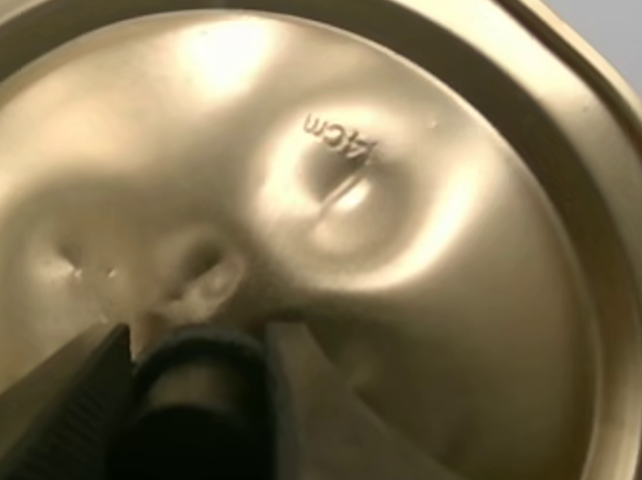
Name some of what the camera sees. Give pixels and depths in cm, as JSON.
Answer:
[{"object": "gold lid", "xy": [380, 212], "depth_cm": 15.4}]

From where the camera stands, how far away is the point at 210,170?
15.2 cm

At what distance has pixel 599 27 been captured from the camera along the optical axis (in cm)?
32.1

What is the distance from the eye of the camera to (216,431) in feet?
0.38

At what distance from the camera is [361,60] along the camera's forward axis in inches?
6.03

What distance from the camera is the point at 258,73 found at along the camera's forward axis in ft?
0.50

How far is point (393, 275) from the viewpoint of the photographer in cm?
15.3

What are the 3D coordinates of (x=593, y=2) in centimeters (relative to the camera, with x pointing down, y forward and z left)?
(-10.4, 32.1, -11.9)

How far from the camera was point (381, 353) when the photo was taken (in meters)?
0.15

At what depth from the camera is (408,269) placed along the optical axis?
15.3 cm

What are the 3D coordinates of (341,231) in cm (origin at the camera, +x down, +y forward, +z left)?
(-0.2, 15.3, -0.4)
